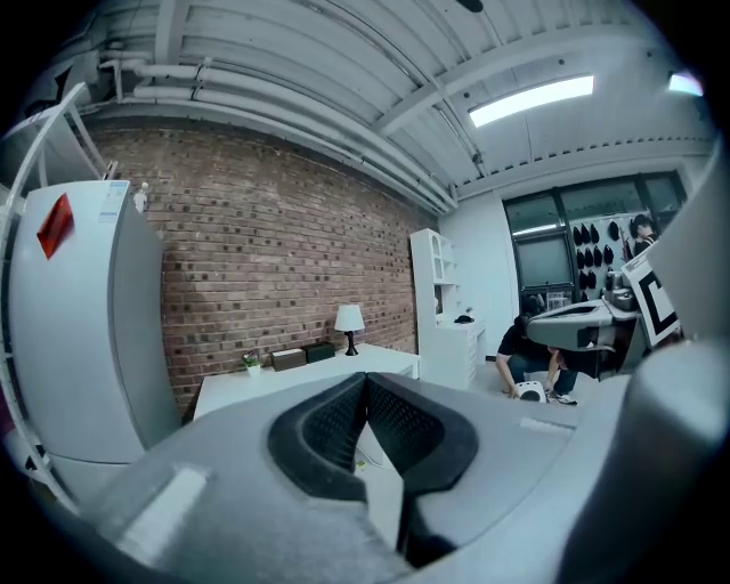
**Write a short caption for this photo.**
A fisheye view past a dark gripper into a room with a brick wall, a fridge and a person crouching in the background.

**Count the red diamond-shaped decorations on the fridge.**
There is one red diamond-shaped decoration on the fridge.

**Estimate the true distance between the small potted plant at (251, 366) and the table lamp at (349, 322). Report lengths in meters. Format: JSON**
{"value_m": 0.674}

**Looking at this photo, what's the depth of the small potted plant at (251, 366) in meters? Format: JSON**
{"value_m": 0.808}

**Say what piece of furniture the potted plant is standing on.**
The potted plant is on a white table.

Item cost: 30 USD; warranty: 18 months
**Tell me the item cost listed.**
The item cost is 30 USD.

